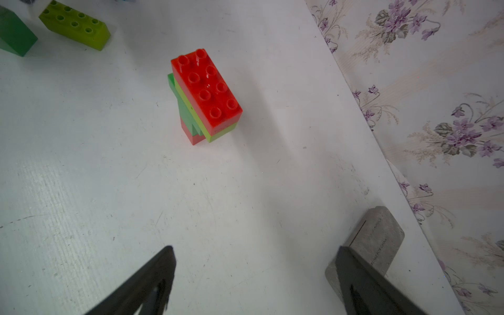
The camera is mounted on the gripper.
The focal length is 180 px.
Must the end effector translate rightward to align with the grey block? yes
